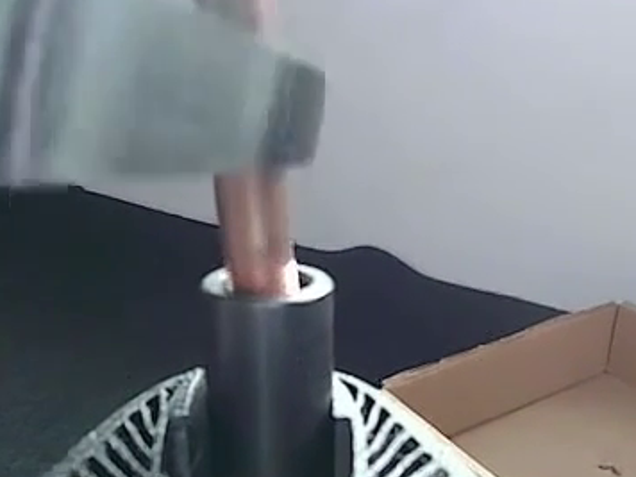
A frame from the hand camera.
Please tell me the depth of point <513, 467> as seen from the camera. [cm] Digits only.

35.5

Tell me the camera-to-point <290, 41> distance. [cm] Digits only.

57.7

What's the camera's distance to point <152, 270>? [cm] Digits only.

57.6

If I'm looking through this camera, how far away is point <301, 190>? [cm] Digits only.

61.2

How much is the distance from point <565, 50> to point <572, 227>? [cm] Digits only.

10.6

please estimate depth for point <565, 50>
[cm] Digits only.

47.0

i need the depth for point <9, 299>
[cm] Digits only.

53.5

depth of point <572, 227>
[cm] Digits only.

49.8

